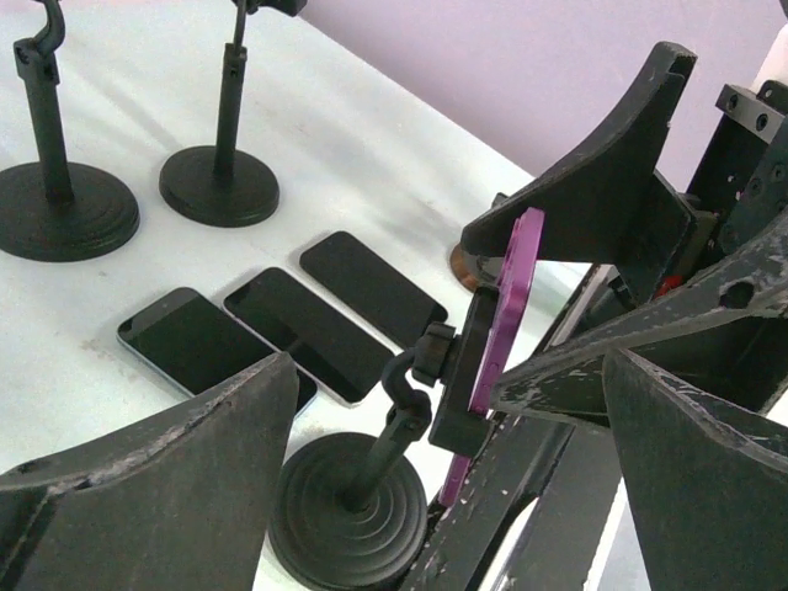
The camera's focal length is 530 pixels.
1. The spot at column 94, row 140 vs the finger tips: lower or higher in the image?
Higher.
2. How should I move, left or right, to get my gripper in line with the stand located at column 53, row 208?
Left.
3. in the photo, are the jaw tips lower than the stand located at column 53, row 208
Yes.
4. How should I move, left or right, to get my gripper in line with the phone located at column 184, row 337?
Left.
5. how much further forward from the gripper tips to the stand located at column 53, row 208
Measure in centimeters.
25.1 cm.
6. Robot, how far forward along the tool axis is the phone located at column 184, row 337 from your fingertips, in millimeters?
155 mm.
